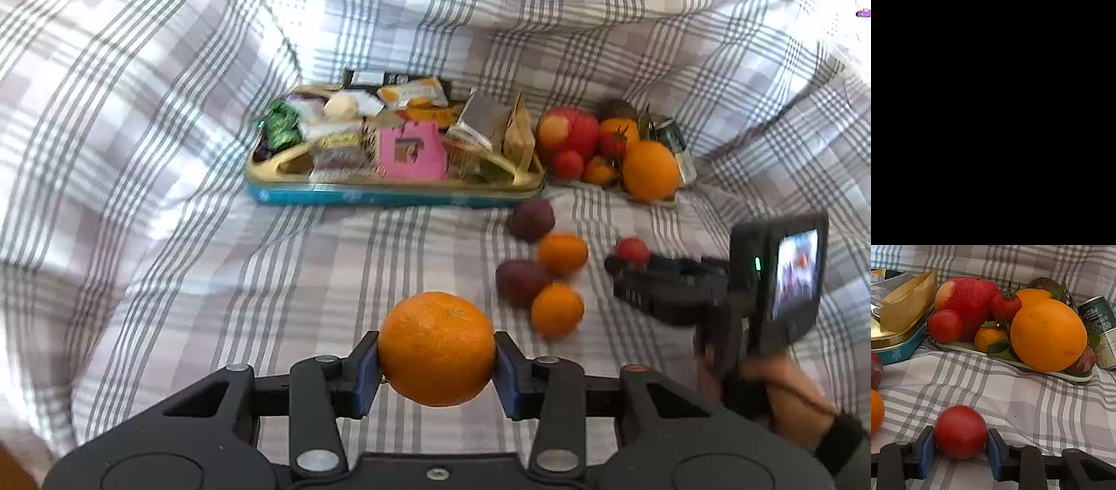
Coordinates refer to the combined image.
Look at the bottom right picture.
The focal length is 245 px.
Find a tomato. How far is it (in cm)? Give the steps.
Pixel: (960, 431)
Edge pixels: (937, 418), (983, 447)
Span in pixels = sqrt((983 - 937)**2 + (447 - 418)**2) = 54 px
True span ~ 3.0 cm
Distance from the camera = focal length * true span / span in pixels = 245 * 3.0 / 54 = 13.6 cm
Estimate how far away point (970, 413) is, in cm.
13.6
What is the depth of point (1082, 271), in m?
0.29
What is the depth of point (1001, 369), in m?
0.23
